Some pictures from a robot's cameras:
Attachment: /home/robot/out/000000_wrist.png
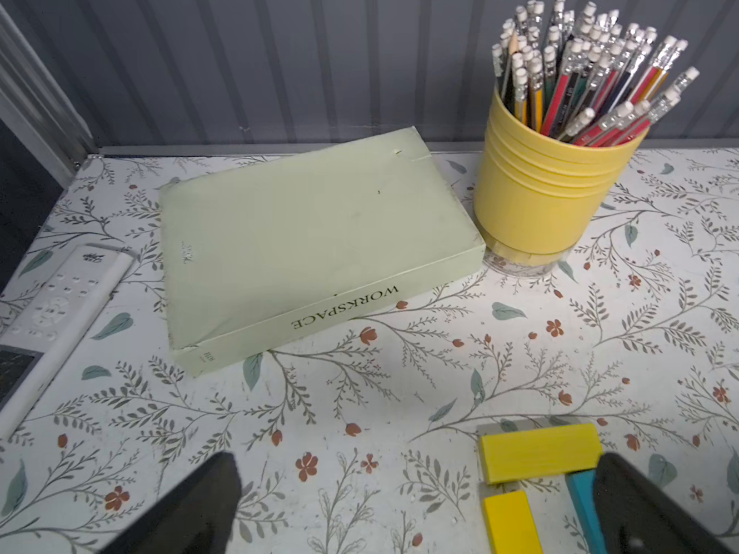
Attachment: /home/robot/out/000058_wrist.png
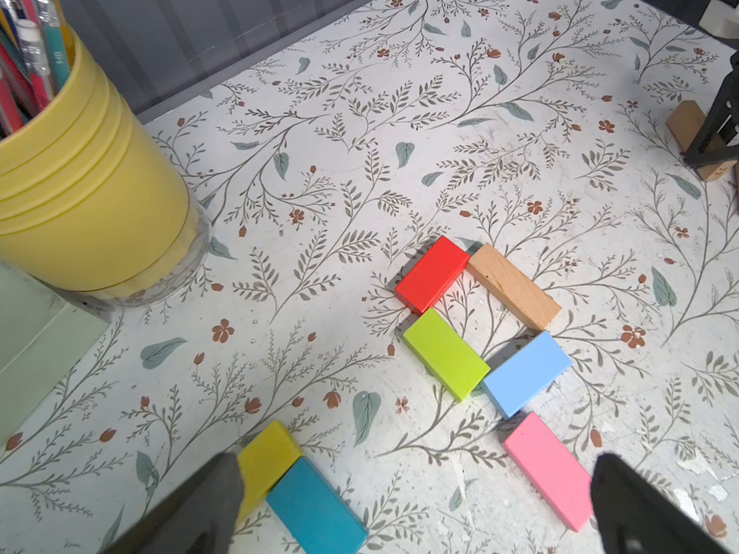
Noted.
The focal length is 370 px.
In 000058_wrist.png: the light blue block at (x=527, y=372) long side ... 62 mm.
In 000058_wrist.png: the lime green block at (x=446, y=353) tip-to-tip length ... 60 mm.
